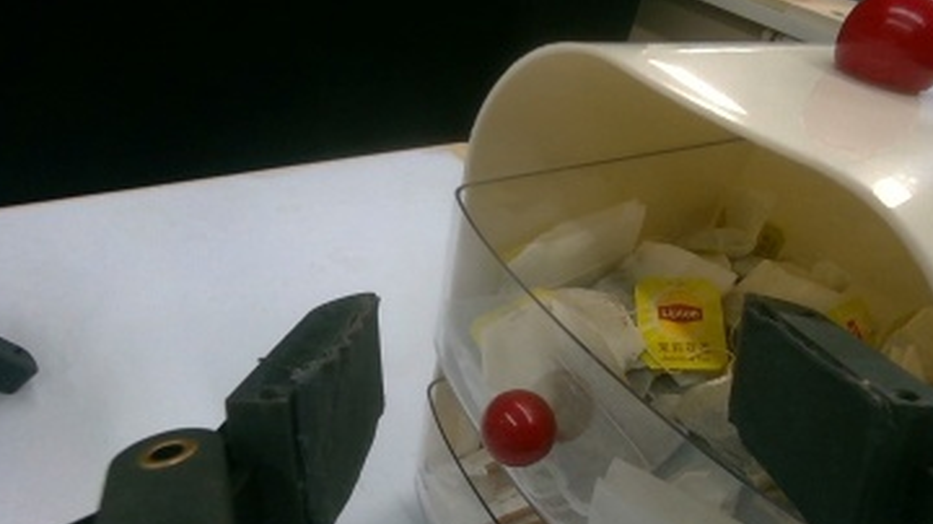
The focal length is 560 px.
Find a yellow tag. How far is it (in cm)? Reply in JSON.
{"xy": [682, 325], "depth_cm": 17.1}
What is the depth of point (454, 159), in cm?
52.8
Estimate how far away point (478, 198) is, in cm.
16.1
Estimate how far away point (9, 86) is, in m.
0.64
